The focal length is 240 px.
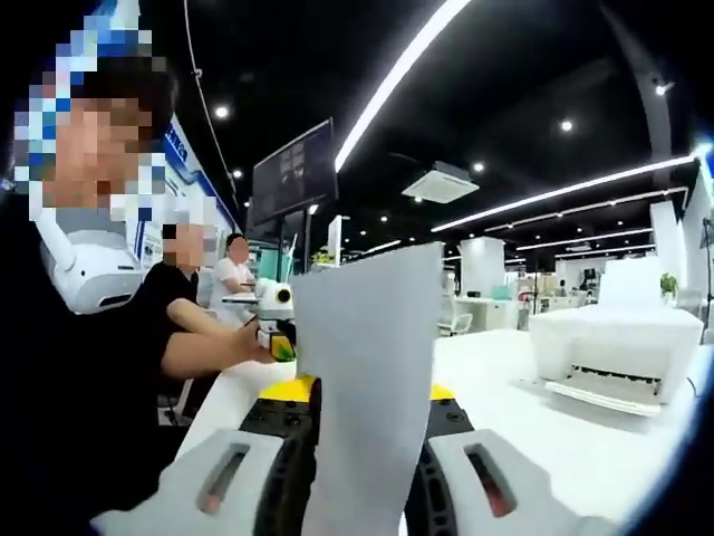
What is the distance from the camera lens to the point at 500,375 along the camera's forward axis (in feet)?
1.389

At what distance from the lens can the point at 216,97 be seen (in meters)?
1.765

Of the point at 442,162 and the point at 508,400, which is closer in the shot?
the point at 508,400

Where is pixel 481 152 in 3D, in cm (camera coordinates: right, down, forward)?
(177.3, -168.3, 267.3)

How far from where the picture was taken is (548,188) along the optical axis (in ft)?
9.752

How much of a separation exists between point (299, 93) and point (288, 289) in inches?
100.76

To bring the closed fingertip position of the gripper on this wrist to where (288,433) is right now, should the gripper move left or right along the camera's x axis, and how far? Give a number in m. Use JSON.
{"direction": "left", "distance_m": 0.034}

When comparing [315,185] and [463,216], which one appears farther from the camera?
[463,216]

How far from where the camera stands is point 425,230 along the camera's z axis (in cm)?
549.1

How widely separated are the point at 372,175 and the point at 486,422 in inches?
156.01

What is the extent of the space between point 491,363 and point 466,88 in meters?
2.481

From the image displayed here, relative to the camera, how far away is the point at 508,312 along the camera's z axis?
3.011 metres

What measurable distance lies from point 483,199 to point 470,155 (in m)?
1.526

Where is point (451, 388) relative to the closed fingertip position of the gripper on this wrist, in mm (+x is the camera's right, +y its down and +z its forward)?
(178, 177, 271)

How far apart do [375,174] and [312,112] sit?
1.680 metres

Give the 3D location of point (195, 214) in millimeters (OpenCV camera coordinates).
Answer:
(-2274, -800, 2702)

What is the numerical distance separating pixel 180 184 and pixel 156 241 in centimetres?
81.8

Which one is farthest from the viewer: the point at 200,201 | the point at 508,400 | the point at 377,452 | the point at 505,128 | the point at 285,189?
the point at 200,201

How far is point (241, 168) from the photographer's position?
3.489 m

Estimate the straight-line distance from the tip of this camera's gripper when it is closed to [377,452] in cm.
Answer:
6.4

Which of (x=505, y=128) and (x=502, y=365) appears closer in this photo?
(x=502, y=365)

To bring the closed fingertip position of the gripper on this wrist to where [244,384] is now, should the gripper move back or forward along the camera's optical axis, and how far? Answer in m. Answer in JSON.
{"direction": "forward", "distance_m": 0.245}

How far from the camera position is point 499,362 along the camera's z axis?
0.514 m

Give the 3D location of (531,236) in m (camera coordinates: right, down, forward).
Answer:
(4.713, -0.944, 4.973)

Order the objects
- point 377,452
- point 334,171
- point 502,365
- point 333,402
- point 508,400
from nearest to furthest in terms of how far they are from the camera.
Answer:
point 377,452
point 333,402
point 508,400
point 502,365
point 334,171

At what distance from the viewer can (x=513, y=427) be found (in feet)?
0.730

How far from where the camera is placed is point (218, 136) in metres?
2.514
